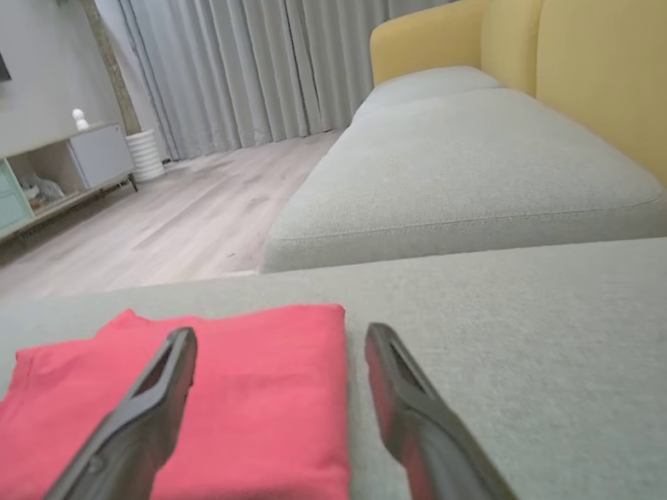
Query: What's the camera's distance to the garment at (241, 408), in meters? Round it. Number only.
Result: 0.2
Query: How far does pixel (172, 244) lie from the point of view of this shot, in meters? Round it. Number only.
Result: 1.7
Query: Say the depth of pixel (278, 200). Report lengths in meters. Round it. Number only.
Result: 2.0
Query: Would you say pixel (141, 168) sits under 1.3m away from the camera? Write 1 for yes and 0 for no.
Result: 0
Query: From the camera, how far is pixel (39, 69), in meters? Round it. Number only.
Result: 2.6
